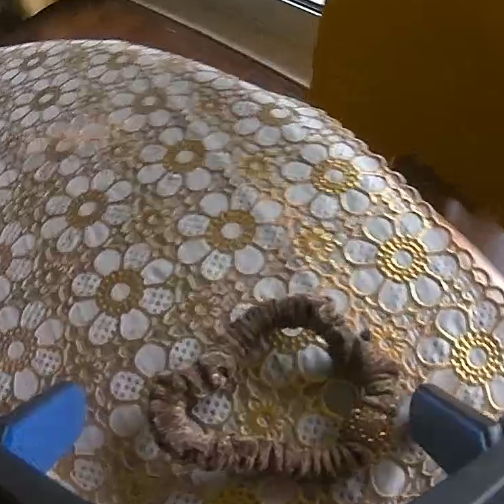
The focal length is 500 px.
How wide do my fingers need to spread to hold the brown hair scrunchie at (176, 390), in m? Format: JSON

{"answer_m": 0.073}

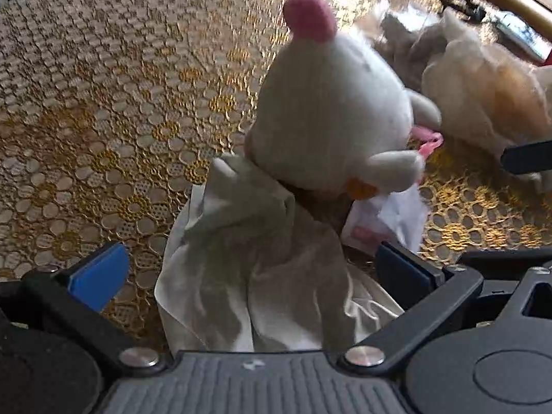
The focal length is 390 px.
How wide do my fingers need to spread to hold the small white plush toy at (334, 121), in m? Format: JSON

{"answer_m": 0.083}

